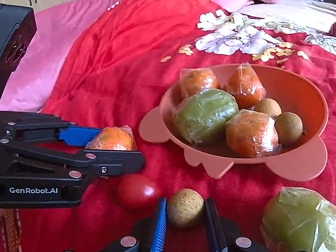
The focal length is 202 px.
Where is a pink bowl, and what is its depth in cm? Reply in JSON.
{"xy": [315, 91], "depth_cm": 15.0}
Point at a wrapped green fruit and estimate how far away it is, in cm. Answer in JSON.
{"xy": [302, 223], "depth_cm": 7.8}
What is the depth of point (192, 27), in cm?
39.5
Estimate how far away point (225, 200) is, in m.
0.13
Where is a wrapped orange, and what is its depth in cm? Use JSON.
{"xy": [115, 139], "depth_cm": 15.7}
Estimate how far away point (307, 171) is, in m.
0.11
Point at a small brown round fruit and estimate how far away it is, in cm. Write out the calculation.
Pixel: (185, 207)
Edge pixels: (184, 228), (186, 188)
Apparent span = √((186 − 184)² + (228 − 188)²) = 40 px
Real span ≈ 2.4 cm
Depth = focal length × real span ÷ apparent span = 202 × 2.4 ÷ 40 = 12.1 cm
